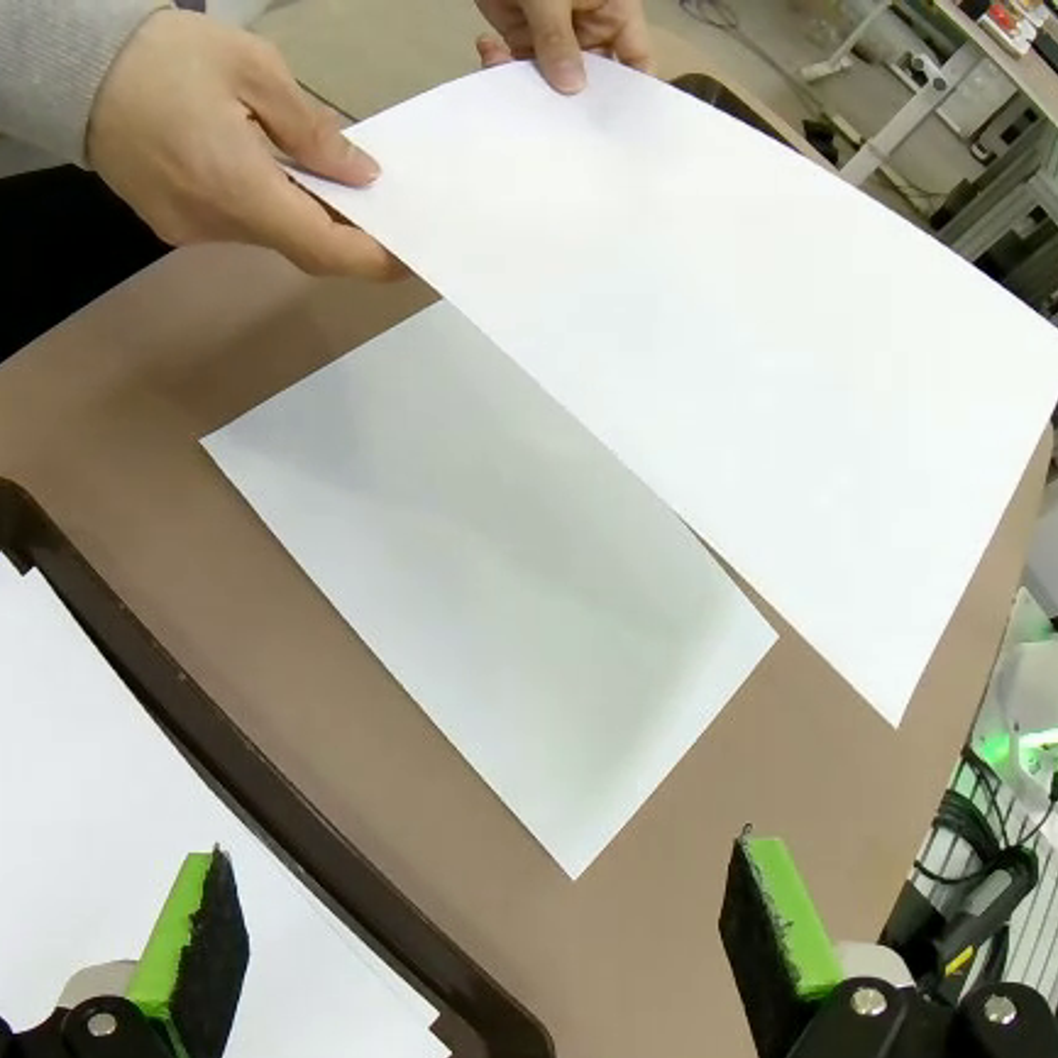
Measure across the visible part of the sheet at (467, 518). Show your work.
Physical span: about 29.0 cm
Edge pixels: (334, 365), (676, 758)
Apparent span = sqrt((676 - 334)^2 + (758 - 365)^2) = 521 px
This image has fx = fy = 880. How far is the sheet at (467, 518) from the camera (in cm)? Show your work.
Distance = focal length * physical span / apparent span = 880 * 29.0 / 521 = 49.0 cm
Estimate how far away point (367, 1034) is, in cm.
36.4
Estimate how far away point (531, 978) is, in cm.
40.5
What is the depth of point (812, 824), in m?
0.495
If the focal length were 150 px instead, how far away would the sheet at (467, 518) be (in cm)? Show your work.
Distance = focal length * physical span / apparent span = 150 * 29.0 / 521 = 8.3 cm
